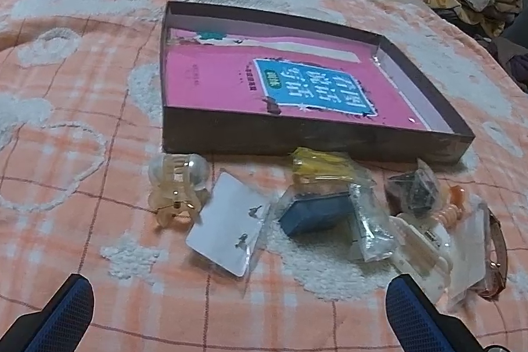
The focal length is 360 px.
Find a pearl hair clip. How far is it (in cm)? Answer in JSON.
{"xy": [177, 184], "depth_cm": 21.0}
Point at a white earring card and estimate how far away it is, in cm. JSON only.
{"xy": [232, 230], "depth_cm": 21.8}
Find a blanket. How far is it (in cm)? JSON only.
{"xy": [6, 161], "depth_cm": 22.2}
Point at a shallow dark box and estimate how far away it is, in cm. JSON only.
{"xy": [293, 141], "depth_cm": 27.1}
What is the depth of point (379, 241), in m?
0.224
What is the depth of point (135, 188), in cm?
23.4
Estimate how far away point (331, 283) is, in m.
0.218
